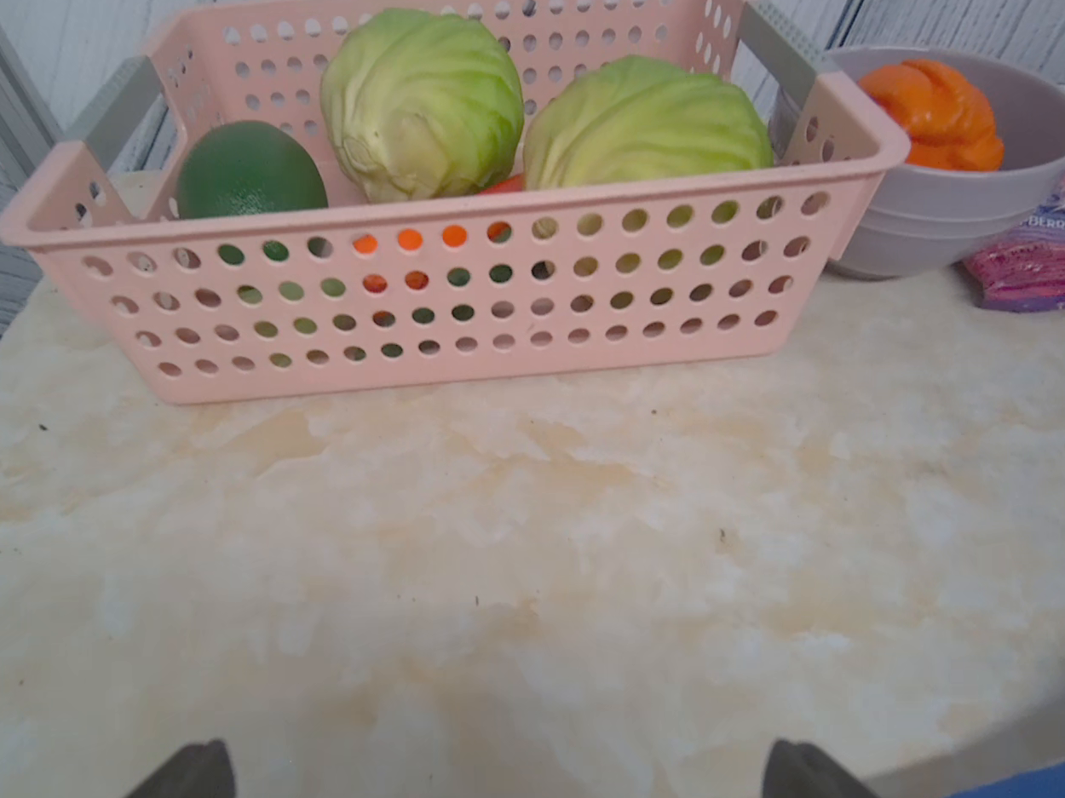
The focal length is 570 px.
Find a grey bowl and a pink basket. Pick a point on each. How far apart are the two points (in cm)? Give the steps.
Grey bowl: at (934, 215), depth ≈ 22.1 cm
Pink basket: at (650, 271), depth ≈ 19.9 cm
Gap across the image ≈ 12.0 cm
Depth gap = 22.1 − 19.9 = 2.2 cm
Total distance = √(gap across the image² + depth gap²) = √(12.0² + 2.2²) = 12.2 cm
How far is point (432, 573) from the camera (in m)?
0.19
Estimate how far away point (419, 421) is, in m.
0.22
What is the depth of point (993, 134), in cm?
22.5
